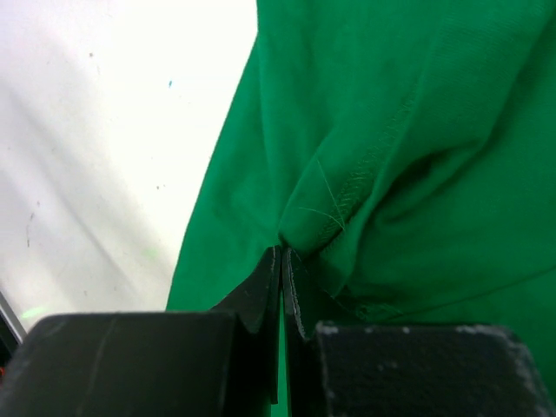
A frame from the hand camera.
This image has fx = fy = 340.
> From this vantage point, how far off is the surface at <539, 291> (centimeters)? Tell me briefly.
Roughly 11cm.
> What's the distance from my viewpoint to the surface at <43, 135> (centimeters)? Tell me briefly.
About 27cm.
> How far off is the surface at <539, 291> from the surface at <428, 88> (centimeters)? Answer in a sentence.
It comes to 8cm.
